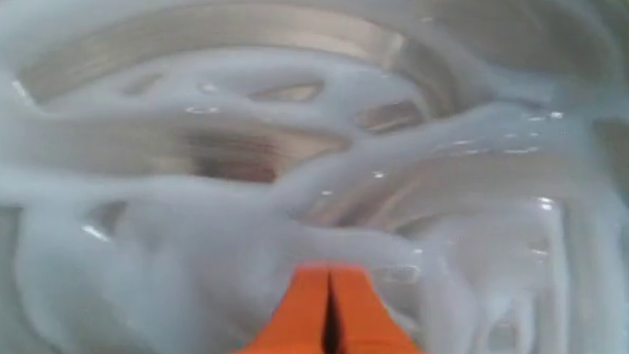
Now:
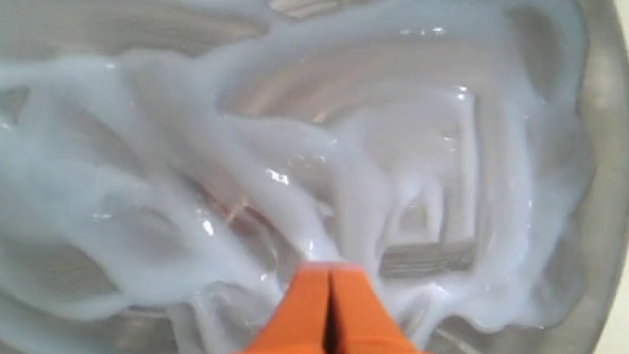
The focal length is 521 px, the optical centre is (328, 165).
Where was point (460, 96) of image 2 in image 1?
[546, 207]
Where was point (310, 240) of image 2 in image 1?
out of view
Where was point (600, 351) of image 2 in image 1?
out of view
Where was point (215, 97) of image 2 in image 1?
[297, 209]
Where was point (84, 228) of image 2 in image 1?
[165, 340]
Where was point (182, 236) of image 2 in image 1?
hidden
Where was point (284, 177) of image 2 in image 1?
hidden
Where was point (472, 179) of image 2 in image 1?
[561, 294]
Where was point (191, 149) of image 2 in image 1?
[272, 261]
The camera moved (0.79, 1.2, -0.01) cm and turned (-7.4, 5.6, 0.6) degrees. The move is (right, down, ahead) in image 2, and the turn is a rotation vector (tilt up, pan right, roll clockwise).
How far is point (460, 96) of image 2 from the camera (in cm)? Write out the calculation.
Match in image 1: (546, 207)
Lens distortion: small
Corrected for the turn = (546, 207) rotated by (7.4, -5.6, -0.6) degrees = (488, 137)
Shift in y = 137 - 96 = 41 px
Pixels from centre = 137 - 165 = -28 px
Depth = (focal length × move down - pixels from centre × move ahead) / shift = (521 × 1.2 - (-28) × (-0.01)) / 41 = (625.2 - 0.28) / 41 = 624.92 / 41 = 15.2 cm
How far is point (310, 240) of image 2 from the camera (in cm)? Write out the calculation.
Match in image 1: out of view, so can't triangulate
Depth by eye ≈ 15.3 cm
